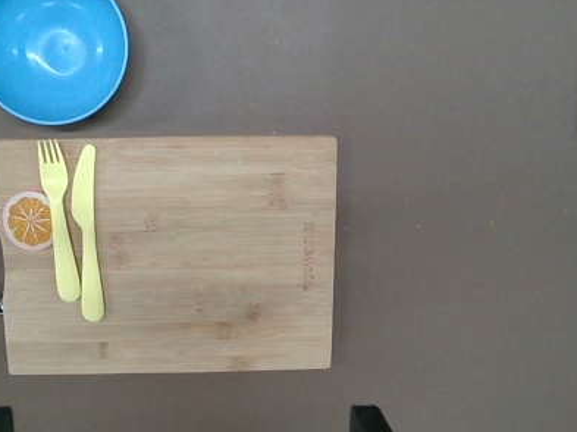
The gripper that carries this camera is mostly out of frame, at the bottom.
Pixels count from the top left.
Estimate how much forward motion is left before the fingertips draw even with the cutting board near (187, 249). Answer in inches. Approx. 15.4 inches.
